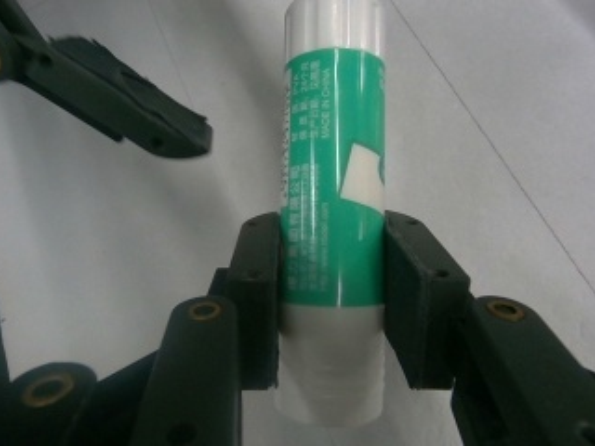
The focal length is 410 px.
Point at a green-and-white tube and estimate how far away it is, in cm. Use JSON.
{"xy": [330, 389], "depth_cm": 7.5}
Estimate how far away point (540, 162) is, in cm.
13.4
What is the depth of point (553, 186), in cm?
13.1
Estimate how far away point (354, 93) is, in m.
0.07
